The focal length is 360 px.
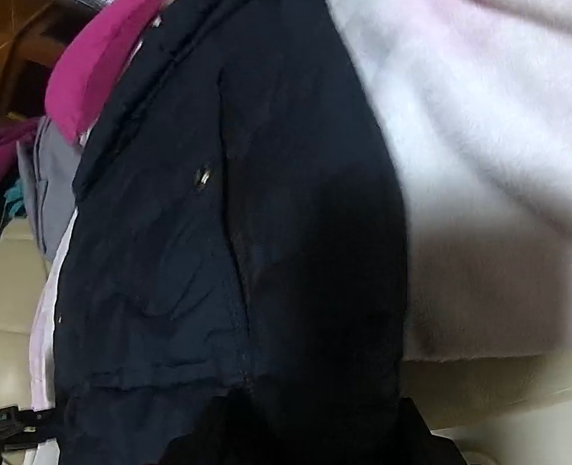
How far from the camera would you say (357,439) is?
0.09 metres

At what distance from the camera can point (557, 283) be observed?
78mm

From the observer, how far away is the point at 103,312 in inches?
8.04

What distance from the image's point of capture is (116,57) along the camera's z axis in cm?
62.7

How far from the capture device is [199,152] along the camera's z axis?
175 mm

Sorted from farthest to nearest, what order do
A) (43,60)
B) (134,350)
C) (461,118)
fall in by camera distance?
(43,60) > (134,350) > (461,118)

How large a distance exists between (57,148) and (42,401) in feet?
1.94

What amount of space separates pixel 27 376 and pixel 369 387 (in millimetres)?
871

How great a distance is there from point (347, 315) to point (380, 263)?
0.057 ft

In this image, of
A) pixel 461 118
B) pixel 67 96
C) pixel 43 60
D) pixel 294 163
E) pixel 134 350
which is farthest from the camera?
pixel 43 60

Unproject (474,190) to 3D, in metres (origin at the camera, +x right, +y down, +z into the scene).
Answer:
(0.053, -0.014, 0.095)

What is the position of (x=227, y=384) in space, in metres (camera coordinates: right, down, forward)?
(-0.021, 0.051, 0.116)

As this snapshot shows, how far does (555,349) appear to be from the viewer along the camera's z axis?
7.8cm

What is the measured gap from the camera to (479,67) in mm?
98

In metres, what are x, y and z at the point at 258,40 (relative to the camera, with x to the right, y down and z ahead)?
(-0.016, -0.108, 0.183)

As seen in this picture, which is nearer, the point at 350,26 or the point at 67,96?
the point at 350,26

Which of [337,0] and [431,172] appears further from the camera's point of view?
[337,0]

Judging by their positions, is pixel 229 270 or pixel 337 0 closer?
pixel 229 270

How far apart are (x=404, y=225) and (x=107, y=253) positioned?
21.5 cm

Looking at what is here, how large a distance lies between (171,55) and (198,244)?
0.24 m

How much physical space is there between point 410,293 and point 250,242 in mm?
57

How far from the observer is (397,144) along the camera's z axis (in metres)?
0.11

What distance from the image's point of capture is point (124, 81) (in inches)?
14.74
